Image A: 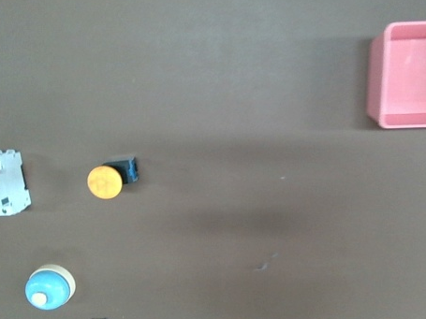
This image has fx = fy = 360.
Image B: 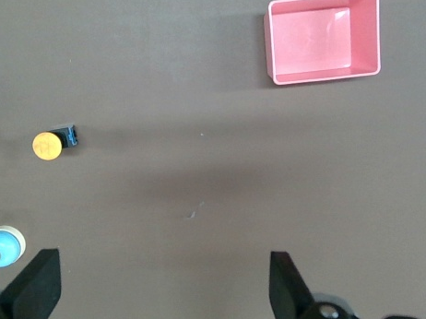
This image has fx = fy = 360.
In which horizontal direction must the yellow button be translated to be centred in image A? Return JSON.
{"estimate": "right"}
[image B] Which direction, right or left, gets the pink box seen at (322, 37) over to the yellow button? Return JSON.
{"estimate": "left"}
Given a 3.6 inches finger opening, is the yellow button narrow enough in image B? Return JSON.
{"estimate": true}
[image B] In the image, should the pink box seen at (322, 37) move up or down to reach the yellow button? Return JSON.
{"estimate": "down"}
